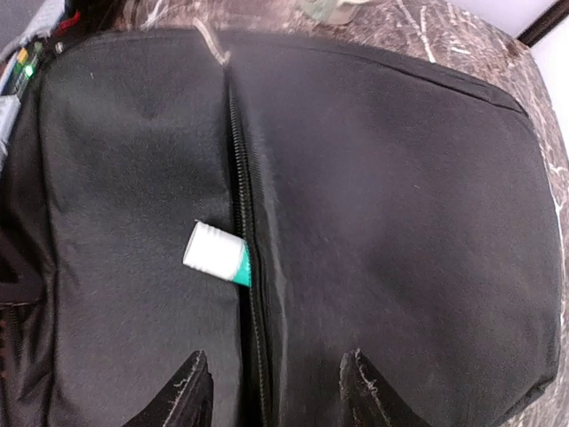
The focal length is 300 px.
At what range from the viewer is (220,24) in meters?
0.283

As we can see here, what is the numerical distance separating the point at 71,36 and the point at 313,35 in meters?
0.272

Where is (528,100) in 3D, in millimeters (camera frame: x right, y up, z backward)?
(416, 187, -359)

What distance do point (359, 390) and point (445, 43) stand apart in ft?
1.491

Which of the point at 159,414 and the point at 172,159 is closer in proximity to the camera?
the point at 159,414

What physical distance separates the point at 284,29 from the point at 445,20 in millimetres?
284

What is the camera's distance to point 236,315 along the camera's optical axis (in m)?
0.107

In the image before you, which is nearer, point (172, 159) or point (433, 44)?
point (172, 159)

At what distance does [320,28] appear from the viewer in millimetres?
303

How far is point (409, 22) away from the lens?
13.29 inches

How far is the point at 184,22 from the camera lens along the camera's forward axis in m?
0.277

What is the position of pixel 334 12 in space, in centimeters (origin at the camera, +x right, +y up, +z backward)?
(6.5, 22.5, -28.4)

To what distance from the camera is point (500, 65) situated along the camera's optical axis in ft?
1.194

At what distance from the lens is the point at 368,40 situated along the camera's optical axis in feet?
1.022

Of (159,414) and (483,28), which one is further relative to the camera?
(483,28)

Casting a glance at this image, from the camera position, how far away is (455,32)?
0.357m

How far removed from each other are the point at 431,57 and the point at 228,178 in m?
0.358
